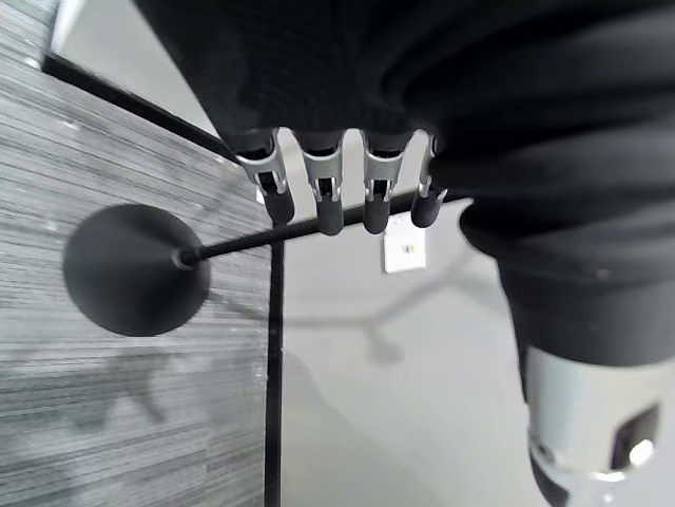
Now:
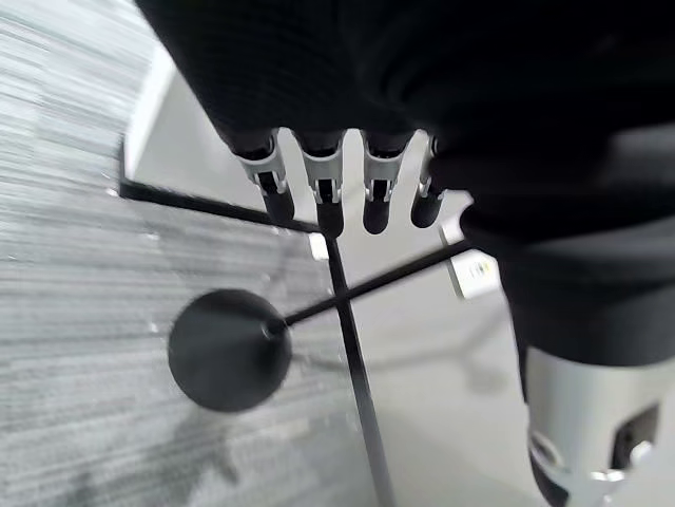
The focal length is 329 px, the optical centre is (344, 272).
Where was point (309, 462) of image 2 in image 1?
[202, 398]
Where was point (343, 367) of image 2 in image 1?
[262, 316]
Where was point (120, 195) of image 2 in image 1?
[42, 69]
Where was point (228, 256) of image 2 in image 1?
[158, 173]
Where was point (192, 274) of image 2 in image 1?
[110, 179]
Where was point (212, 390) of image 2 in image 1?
[108, 307]
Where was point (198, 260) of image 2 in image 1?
[122, 167]
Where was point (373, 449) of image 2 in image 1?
[272, 398]
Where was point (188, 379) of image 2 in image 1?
[81, 290]
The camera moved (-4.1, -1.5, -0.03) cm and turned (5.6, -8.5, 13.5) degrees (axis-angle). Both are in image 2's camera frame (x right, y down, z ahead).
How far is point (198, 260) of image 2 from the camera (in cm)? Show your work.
In image 1: (122, 167)
Lens distortion: small
Without the rotation = (122, 167) rotated by (-5.6, 8.5, -13.5) degrees = (177, 252)
Parallax in x = 177 - 198 = -21 px
Pixels from centre = 177 - 344 = -167 px
Depth = (focal length * move right - pixels from centre * move ahead) / parallax = (329 * (-4.1) - (-167) * (-0.03)) / (-21) = (-1348.9 - 5.01) / (-21) = -1353.91 / (-21) = 64.5 cm
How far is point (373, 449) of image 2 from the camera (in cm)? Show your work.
In image 1: (272, 398)
Lens distortion: small
Without the rotation = (272, 398) rotated by (-5.6, 8.5, -13.5) degrees = (355, 442)
Parallax in x = 355 - 373 = -18 px
Pixels from centre = 355 - 344 = 11 px
Depth = (focal length * move right - pixels from centre * move ahead) / parallax = (329 * (-4.1) - 11 * (-0.03)) / (-18) = (-1348.9 - (-0.33)) / (-18) = -1348.57 / (-18) = 74.9 cm
